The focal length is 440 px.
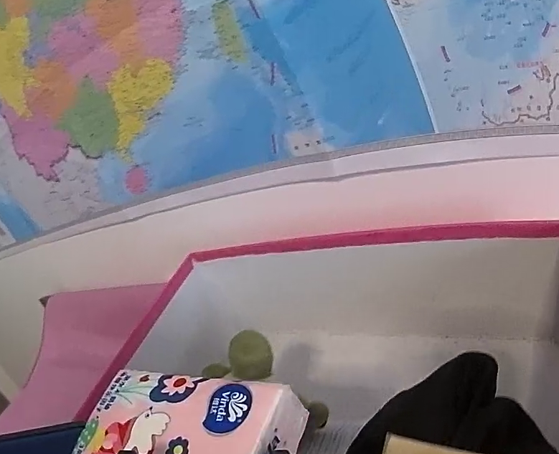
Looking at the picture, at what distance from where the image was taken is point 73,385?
17.93 inches

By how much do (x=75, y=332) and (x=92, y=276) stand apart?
0.080 m

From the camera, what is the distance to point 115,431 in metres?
0.124

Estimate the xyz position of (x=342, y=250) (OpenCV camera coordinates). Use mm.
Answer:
(41, 14, 289)

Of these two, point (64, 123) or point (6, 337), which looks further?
point (6, 337)

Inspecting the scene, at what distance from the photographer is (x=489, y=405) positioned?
0.193 m

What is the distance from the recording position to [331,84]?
272 millimetres

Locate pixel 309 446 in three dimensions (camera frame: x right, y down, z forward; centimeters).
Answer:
(2.1, 13.0, 24.4)

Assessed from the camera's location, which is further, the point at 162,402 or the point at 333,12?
the point at 333,12

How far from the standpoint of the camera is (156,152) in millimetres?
373

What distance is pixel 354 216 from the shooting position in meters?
0.321

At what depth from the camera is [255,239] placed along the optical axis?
380 mm

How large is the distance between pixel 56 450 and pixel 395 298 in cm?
23.0

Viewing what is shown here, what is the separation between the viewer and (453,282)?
0.262m

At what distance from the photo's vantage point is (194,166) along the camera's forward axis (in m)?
0.363

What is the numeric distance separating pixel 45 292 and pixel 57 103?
404 millimetres

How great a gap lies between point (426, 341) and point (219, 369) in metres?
0.148

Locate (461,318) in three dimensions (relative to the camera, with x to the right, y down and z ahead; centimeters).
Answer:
(12.3, 5.4, 27.7)

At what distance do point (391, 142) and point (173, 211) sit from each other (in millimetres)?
218

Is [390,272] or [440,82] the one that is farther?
[390,272]

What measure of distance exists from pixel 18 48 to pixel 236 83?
248 millimetres

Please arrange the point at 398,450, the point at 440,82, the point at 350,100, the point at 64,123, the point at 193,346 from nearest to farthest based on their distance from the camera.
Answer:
the point at 398,450 → the point at 440,82 → the point at 350,100 → the point at 193,346 → the point at 64,123

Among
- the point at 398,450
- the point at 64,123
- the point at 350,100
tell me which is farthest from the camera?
the point at 64,123
